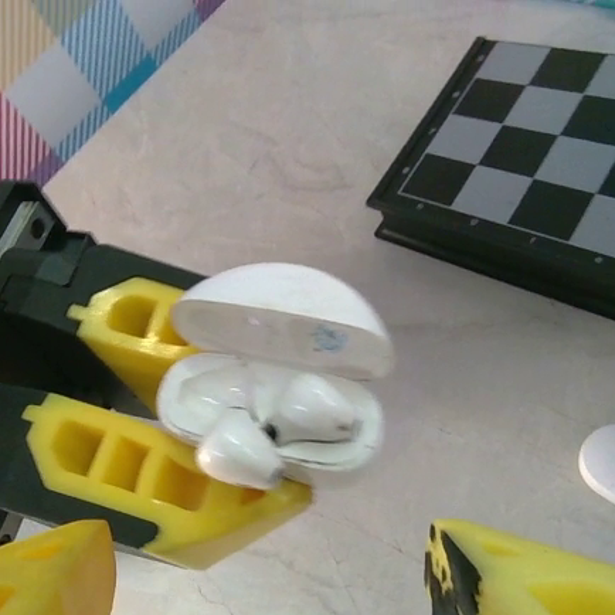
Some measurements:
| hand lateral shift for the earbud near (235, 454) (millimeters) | left 6 |
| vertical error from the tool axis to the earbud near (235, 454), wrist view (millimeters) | up 9 |
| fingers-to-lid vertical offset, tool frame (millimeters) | up 28 |
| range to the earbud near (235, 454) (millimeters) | 101 |
